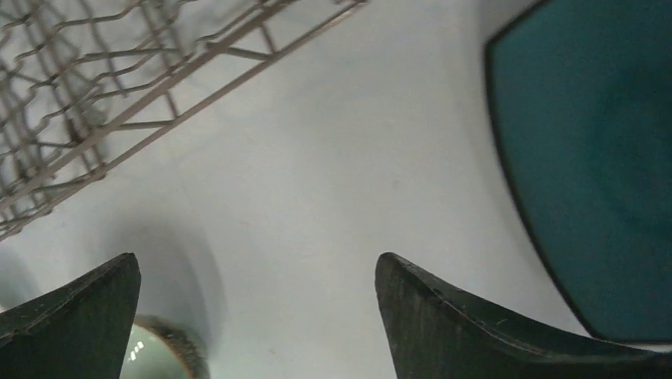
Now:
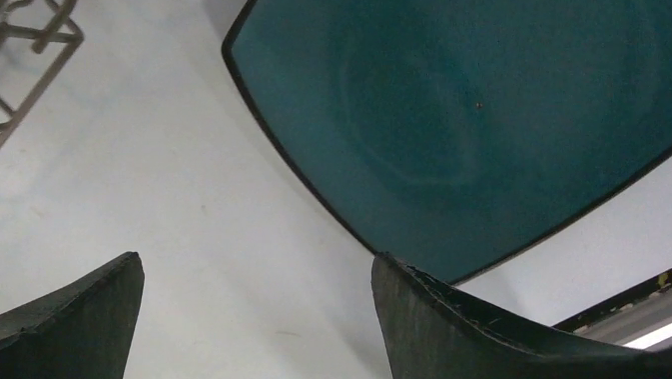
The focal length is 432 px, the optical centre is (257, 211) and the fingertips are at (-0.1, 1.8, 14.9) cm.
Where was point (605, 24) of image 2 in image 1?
out of view
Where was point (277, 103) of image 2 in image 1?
[518, 108]
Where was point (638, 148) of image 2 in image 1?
out of view
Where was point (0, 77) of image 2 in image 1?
[274, 18]
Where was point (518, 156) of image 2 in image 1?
out of view
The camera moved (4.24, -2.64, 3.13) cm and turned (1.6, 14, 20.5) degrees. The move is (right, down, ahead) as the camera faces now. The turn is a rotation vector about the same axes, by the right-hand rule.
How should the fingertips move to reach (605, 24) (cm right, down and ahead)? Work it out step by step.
Match in image 1: out of view, so can't triangulate
Depth ~ 18.3 cm
Right of the camera ~ 15.0 cm
Down from the camera ~ -8.0 cm
Offset = (right, down, depth) - fingertips = (15.0, -8.0, 18.3) - (-0.1, 1.8, 14.9) = (15.1, -9.8, 3.4) cm
Between the fingers? no
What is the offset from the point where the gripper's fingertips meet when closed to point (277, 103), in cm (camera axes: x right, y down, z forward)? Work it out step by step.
Match in image 1: (518, 108)
Lens distortion: small
Corrected for the turn = (518, 108) rotated by (-1.6, -14, -20.5) degrees = (348, 71)
Shift in x = 348 - 277 = 71 px
Pixels from centre = 348 - 257 = 91 px
Depth = (focal length * move right - pixels from centre * move ahead) / shift = (432 * 4.24 - 91 * 3.13) / 71 = (1831.68 - 284.83) / 71 = 1546.85 / 71 = 21.8 cm
Right of the camera = (x - centre x) * depth / focal length = (277 - 257) * 21.8 / 432 = 1.0 cm
Down from the camera = (y - centre y) * depth / focal length = (103 - 211) * 21.8 / 432 = -5.5 cm
Offset = (right, down, depth) - fingertips = (1.0, -5.5, 21.8) - (-0.1, 1.8, 14.9) = (1.1, -7.3, 6.9) cm
Between the fingers? no
